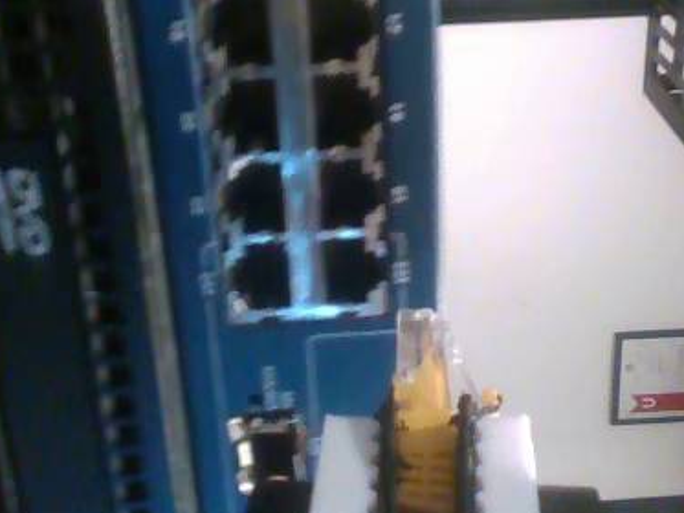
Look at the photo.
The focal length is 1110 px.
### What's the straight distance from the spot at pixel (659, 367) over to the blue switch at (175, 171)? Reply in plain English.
I'd say 5.11 m.

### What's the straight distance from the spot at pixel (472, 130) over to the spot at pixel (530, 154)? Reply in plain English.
I'd say 0.38 m.

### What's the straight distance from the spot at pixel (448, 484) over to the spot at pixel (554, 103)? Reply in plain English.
I'd say 4.10 m.

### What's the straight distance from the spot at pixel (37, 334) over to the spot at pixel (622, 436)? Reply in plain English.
I'd say 5.29 m.

